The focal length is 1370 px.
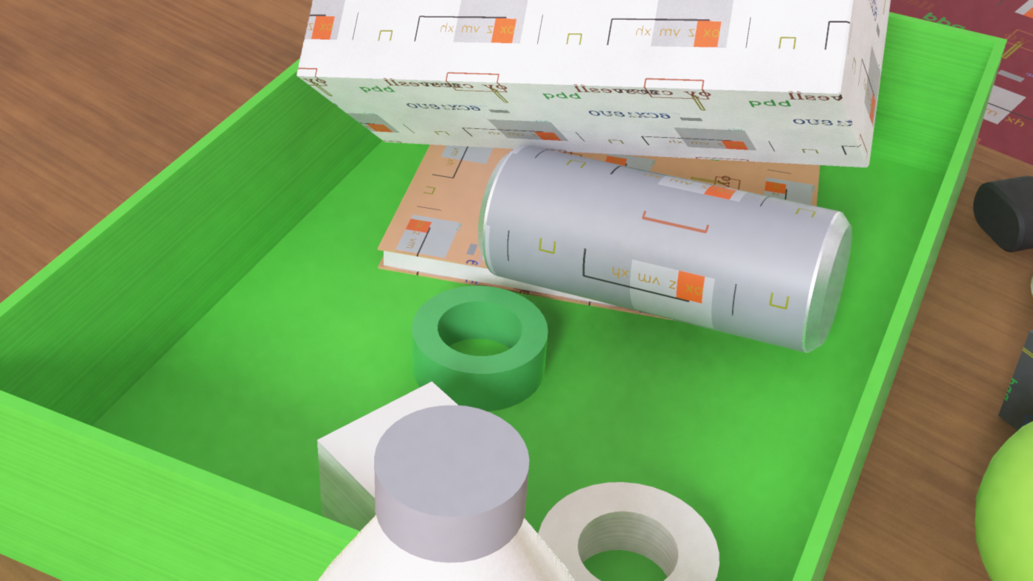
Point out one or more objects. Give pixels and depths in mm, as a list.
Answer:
- can [666,245]: 495 mm

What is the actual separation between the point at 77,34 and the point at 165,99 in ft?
0.279

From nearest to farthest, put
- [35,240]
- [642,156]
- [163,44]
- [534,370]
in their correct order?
[534,370]
[35,240]
[642,156]
[163,44]

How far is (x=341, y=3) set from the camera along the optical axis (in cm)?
50.9

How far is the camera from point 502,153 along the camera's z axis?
0.624 metres

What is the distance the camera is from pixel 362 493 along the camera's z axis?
0.417 metres

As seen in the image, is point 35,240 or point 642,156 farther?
point 642,156

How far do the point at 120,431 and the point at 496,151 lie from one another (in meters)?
0.221

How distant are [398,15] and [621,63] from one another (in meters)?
0.090

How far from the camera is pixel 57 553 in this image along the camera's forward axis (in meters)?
0.432

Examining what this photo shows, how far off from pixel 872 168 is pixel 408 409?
30.7cm

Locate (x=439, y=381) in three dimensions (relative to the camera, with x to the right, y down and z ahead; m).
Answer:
(-0.028, 0.033, 0.503)

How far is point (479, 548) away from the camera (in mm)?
261

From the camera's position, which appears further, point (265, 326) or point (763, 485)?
point (265, 326)

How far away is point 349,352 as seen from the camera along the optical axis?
20.83 inches

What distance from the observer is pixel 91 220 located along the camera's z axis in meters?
0.593

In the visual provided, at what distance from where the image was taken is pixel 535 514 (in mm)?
469

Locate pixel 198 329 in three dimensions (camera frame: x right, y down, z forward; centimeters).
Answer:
(-12.4, 1.5, 53.5)
